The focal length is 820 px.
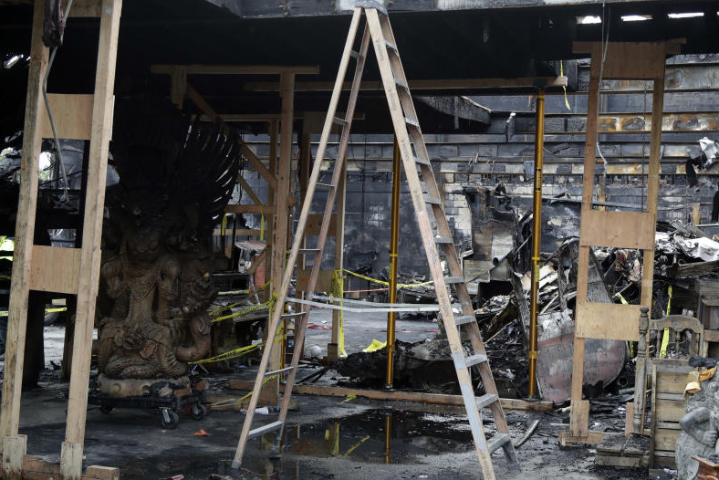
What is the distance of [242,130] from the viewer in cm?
1427

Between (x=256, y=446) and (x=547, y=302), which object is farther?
(x=547, y=302)

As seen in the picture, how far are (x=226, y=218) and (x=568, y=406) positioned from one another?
10058 millimetres

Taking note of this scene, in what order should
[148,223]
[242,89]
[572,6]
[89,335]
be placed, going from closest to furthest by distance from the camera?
1. [89,335]
2. [572,6]
3. [148,223]
4. [242,89]

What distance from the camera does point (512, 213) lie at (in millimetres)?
17414

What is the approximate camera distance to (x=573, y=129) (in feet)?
66.9

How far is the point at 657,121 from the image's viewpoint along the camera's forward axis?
7683mm

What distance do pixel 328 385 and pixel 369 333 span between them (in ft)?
26.2

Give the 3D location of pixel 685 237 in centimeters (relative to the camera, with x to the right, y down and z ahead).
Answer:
(622, -4, 1545)

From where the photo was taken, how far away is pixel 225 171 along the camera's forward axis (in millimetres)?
10190

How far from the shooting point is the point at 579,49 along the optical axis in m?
7.79

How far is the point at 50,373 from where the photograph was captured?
37.8 ft

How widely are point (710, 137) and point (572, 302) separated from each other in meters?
10.3

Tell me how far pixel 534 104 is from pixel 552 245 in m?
3.28

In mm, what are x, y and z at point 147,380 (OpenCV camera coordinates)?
(-2201, 1463, 8612)

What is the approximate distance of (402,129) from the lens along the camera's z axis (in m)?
6.37

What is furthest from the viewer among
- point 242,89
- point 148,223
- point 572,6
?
point 242,89

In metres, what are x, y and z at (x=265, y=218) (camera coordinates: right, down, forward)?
(-2.50, -0.57, 21.82)

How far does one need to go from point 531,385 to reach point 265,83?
15.6 ft

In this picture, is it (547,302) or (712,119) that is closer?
(547,302)

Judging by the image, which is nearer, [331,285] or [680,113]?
[331,285]

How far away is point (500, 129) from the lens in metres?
13.4

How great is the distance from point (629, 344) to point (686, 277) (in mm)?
1914
